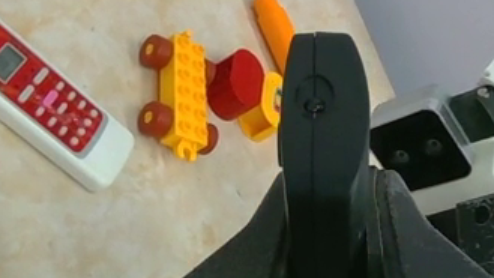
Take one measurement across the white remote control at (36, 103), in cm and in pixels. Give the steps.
Actual size: about 5.0 cm
Endpoints: (15, 130), (61, 72)
Apparent size = sqrt((61 - 15)^2 + (130 - 72)^2) = 74 px
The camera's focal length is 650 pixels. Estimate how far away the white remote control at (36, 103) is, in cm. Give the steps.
Depth = focal length * actual size / apparent size = 650 * 5.0 / 74 = 43.9 cm
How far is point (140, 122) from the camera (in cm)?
49.9
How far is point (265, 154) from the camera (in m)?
0.612
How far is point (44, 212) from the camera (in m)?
0.409
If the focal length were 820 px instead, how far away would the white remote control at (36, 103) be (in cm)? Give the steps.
Depth = focal length * actual size / apparent size = 820 * 5.0 / 74 = 55.4 cm
